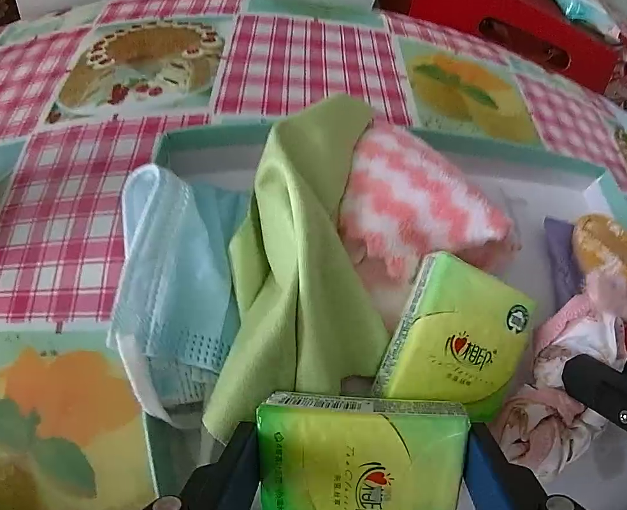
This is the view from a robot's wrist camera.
- I want to know how far pixel (317, 357) is from the camera. Answer in centimeters. Round it. Return JSON.
- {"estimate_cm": 12}
- Guess how far pixel (529, 426) is from the lens. Answer in centimeters. Round it. Return JSON.
- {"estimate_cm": 13}
- Quick one: depth of pixel (74, 252)? Answer in centimeters. Round it. Return JSON.
- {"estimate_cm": 16}
- Pixel (213, 477) — depth? Answer in centimeters. Round it. Return JSON.
- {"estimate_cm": 8}
